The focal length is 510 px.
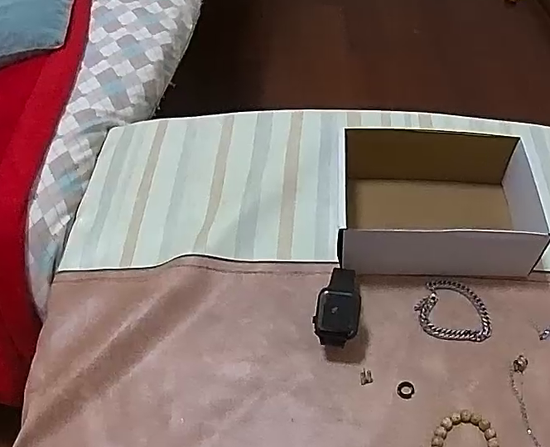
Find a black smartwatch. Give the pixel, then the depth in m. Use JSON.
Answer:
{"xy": [339, 310], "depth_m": 0.384}

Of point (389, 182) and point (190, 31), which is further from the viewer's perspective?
point (190, 31)

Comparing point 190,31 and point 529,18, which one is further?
point 529,18

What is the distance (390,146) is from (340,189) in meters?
0.09

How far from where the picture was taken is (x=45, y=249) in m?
0.50

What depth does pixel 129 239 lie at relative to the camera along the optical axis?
50.7 cm

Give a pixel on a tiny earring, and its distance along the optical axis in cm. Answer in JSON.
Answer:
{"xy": [366, 376], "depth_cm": 39.1}

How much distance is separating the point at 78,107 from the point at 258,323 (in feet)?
1.26

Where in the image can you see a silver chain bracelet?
(453, 313)

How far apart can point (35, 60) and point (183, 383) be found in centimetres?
53.8

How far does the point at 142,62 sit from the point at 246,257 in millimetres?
390

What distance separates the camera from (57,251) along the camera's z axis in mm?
507

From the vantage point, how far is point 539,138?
0.55 m

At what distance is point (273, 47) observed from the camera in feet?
4.81

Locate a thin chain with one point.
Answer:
[527,426]

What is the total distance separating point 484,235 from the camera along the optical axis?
1.274 feet

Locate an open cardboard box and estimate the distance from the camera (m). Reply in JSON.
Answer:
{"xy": [444, 252], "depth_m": 0.412}

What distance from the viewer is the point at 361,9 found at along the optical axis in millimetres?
1579

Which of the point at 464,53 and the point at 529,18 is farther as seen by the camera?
the point at 529,18

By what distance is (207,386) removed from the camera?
40.3 centimetres

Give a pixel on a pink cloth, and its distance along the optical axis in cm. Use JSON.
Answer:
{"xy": [205, 445], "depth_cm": 37.3}

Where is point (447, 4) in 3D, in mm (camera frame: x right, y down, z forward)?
(562, -794, 1594)

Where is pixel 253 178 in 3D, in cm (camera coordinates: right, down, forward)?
(-2.3, -4.7, 53.0)
